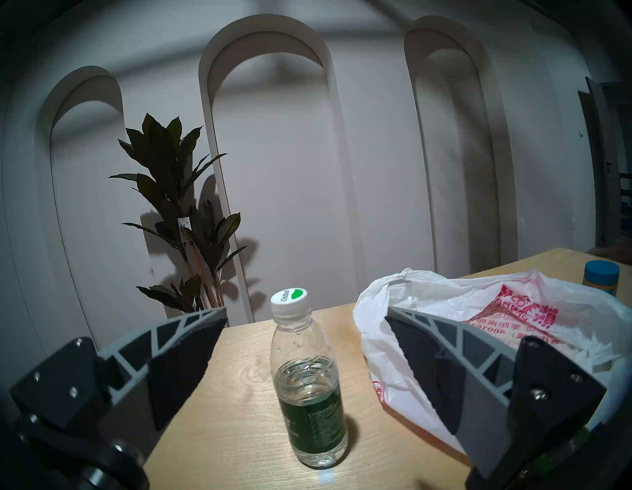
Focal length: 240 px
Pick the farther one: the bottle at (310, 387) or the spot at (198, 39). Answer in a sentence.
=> Of the bottle at (310, 387) and the spot at (198, 39), the one sitting further away is the spot at (198, 39).
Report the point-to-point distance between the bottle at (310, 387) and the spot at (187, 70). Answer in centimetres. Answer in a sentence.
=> A straight line from the bottle at (310, 387) to the spot at (187, 70) would be 171 centimeters long.
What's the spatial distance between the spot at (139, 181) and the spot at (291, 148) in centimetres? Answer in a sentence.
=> Going straight from the spot at (139, 181) to the spot at (291, 148) covers 92 centimeters.
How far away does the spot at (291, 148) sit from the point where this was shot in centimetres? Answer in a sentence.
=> The camera is separated from the spot at (291, 148) by 157 centimeters.
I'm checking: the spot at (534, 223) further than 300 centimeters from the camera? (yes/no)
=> no
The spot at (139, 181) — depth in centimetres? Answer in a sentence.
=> The camera sees the spot at (139, 181) at a depth of 102 centimeters.
